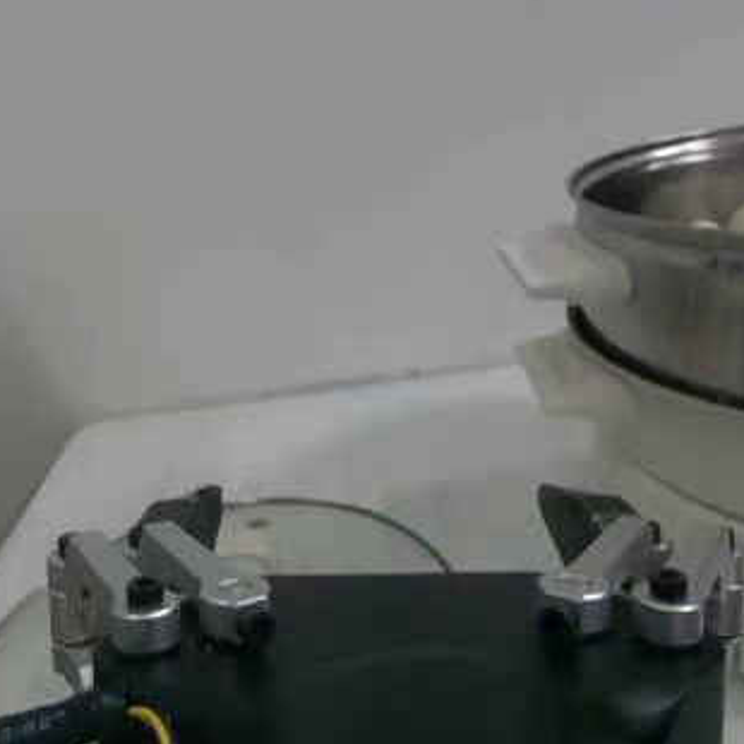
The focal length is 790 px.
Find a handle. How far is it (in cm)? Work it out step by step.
Pixel: (560, 265)
Edges: (507, 265), (625, 265)
Size in pixels = 625 - 507 = 118 px
True size: about 5.5 cm
Depth = focal length * true size / size in pixels = 790 * 5.5 / 118 = 36.8 cm
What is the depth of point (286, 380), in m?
0.751
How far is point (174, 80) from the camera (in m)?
0.656
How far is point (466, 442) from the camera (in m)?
0.622
